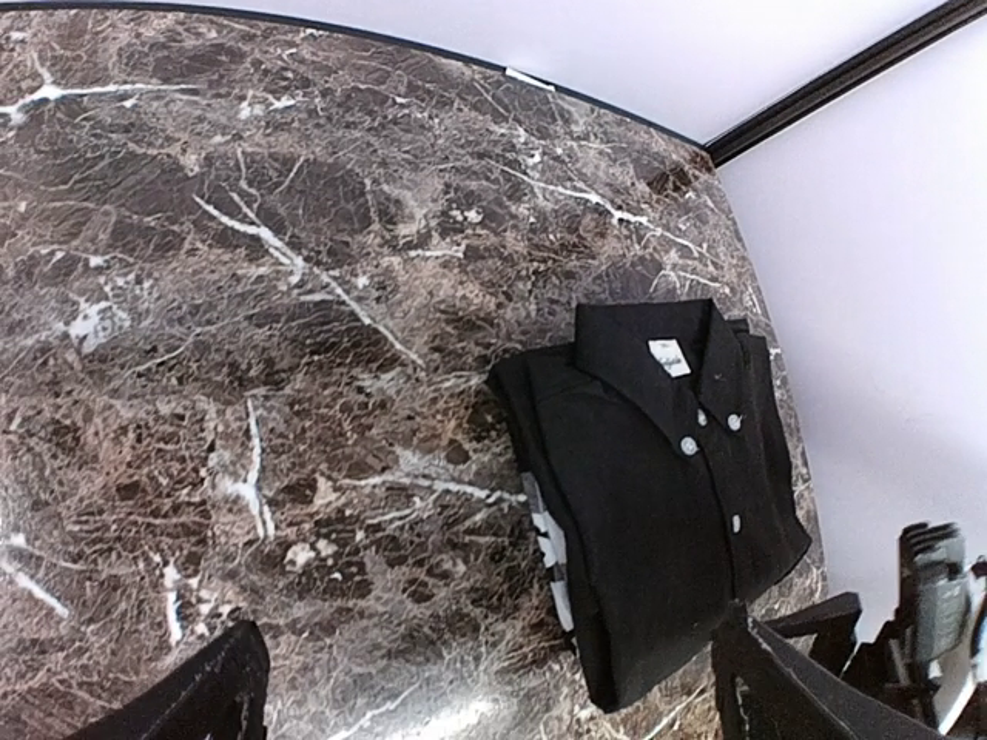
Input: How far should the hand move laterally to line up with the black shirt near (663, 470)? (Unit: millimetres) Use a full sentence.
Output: The side-to-side move that centers the gripper on the black shirt near (663, 470) is 109 mm right.
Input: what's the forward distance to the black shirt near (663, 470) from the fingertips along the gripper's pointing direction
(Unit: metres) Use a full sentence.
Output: In the gripper's forward direction, the gap from the tips to the black shirt near (663, 470) measures 0.194 m.
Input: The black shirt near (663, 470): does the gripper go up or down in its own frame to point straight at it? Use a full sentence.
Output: In the gripper's own frame, the vertical direction toward the black shirt near (663, 470) is down.
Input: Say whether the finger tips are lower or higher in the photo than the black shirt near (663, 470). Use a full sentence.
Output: The finger tips are lower in the photo.
